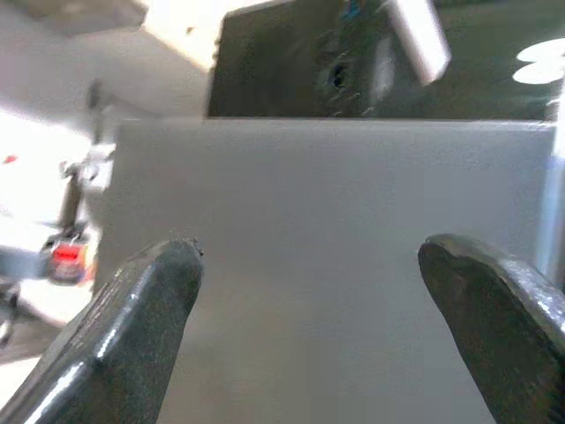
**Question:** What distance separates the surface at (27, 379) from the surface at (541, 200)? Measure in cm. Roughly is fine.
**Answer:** 24

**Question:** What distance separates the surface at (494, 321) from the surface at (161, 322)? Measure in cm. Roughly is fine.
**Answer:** 7

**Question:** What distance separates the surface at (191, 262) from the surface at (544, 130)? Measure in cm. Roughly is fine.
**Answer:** 22

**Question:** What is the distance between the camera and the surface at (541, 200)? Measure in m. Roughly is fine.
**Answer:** 0.21

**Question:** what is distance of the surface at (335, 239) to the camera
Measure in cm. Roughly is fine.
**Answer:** 26

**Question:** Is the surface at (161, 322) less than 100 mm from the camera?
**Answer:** Yes

